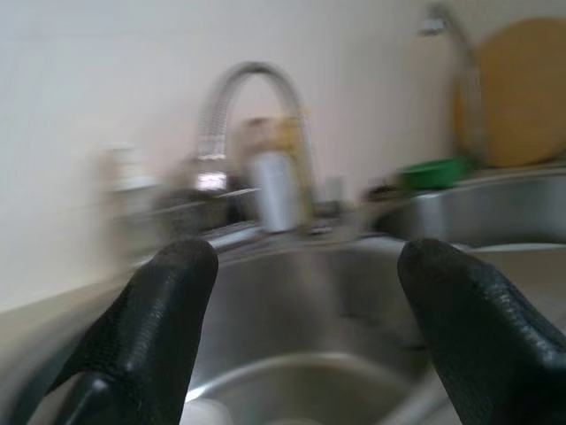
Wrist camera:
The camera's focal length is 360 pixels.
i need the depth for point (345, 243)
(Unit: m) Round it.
Depth: 0.48 m.
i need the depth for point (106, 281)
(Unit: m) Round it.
Depth: 0.51 m.
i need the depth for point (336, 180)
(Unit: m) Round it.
Depth: 0.71 m.
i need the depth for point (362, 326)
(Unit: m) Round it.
Depth: 0.46 m.
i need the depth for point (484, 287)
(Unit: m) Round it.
Depth: 0.07 m.
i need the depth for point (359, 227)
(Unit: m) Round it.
Depth: 0.55 m.
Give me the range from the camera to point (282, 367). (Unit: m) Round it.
Looks like 0.50 m.
